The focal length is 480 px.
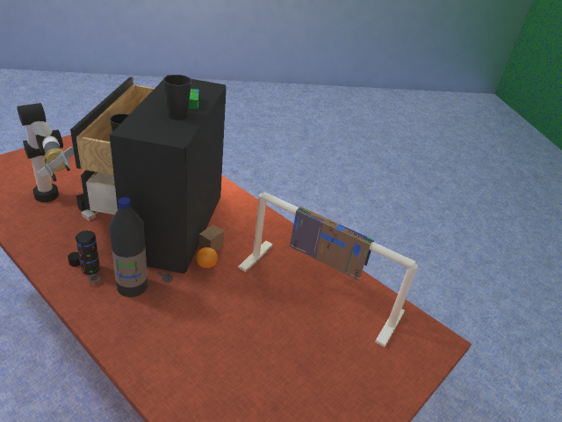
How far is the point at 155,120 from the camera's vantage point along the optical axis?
52.14 inches

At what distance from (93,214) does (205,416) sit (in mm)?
827

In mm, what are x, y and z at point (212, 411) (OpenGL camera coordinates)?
(-163, -474, -1137)

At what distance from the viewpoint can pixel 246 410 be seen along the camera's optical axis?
3.776ft

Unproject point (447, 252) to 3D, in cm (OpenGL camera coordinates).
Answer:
(96.9, -24.3, -280.5)

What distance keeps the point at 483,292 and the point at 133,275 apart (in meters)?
1.950

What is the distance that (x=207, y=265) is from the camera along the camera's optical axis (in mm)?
1486

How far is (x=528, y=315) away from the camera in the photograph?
247.4cm

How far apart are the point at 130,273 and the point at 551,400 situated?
1.863 m

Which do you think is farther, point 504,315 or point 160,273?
point 504,315

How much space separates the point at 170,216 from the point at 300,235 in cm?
37.5

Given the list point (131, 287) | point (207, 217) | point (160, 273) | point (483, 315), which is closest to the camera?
point (131, 287)

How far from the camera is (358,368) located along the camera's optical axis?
1281mm

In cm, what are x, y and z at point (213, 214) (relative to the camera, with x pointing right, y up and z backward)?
(-24.2, -1.4, -173.4)

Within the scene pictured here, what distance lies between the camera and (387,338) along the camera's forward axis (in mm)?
1358

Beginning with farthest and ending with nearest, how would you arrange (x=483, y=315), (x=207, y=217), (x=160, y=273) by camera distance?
(x=483, y=315) > (x=207, y=217) > (x=160, y=273)

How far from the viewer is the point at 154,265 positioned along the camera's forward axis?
148.2 centimetres

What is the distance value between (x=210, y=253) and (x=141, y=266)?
0.730 ft

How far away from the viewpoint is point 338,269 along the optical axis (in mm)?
1385

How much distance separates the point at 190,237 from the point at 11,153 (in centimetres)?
95.3

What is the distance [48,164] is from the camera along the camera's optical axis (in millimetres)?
1378

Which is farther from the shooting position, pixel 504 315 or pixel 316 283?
pixel 504 315
